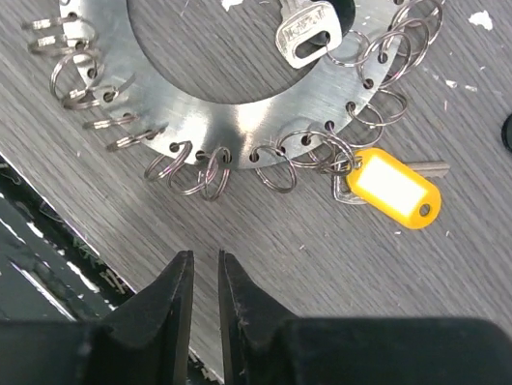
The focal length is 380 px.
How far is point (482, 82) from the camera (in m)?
0.16
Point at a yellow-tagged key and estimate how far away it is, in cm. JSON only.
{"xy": [390, 186], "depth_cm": 16.2}
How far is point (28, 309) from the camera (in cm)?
16.9
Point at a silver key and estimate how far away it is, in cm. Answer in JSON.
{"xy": [306, 17], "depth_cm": 15.2}
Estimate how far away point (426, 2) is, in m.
0.16
